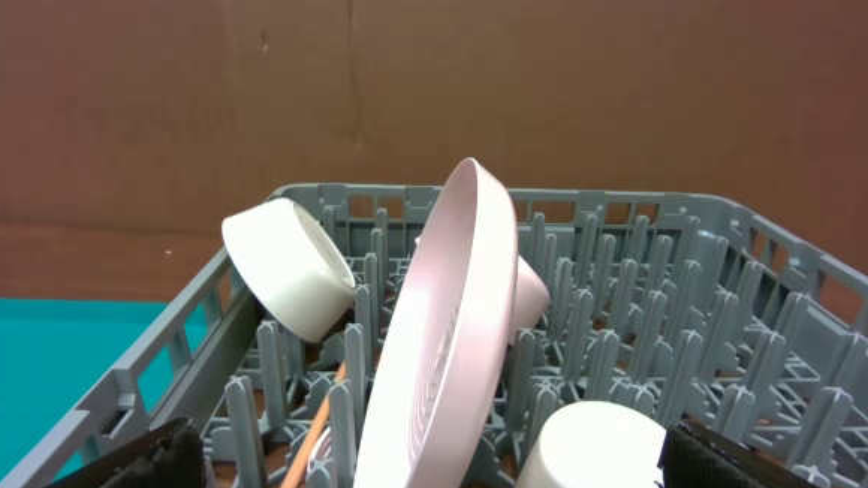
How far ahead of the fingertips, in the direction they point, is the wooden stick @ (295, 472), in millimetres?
115 mm
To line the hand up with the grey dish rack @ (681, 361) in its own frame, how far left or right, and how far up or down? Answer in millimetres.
152 mm right, 105 mm down
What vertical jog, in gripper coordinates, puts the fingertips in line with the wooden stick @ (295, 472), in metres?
0.133 m down
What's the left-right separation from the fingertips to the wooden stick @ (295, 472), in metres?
0.073 m left
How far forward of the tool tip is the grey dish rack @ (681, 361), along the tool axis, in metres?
0.176 m
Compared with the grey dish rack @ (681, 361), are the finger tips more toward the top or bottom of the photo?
bottom
